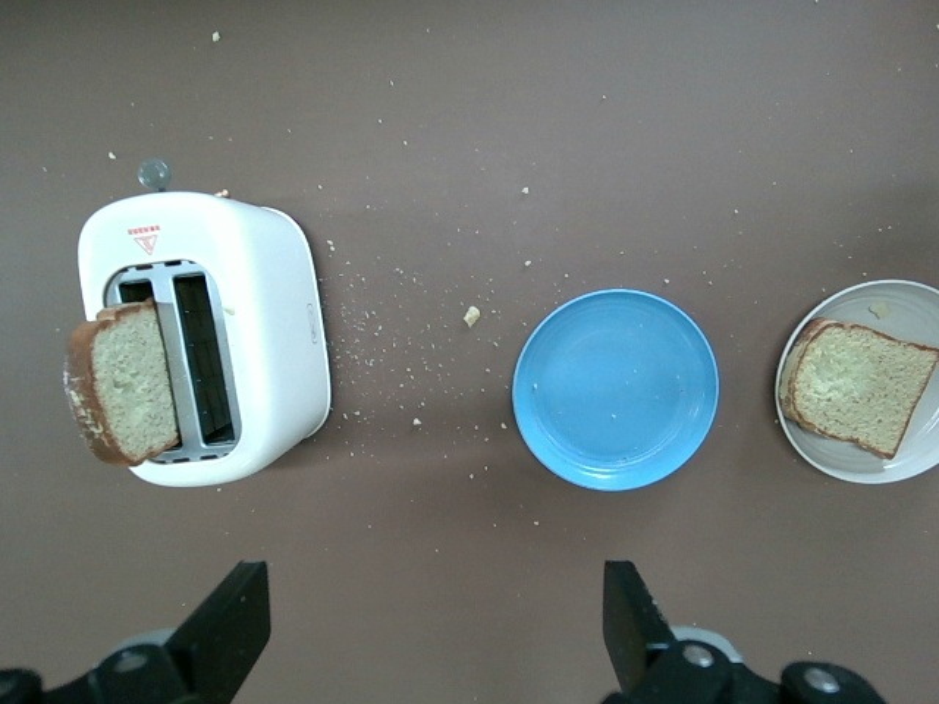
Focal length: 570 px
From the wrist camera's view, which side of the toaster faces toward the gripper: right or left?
Right
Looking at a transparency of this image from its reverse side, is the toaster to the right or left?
Right
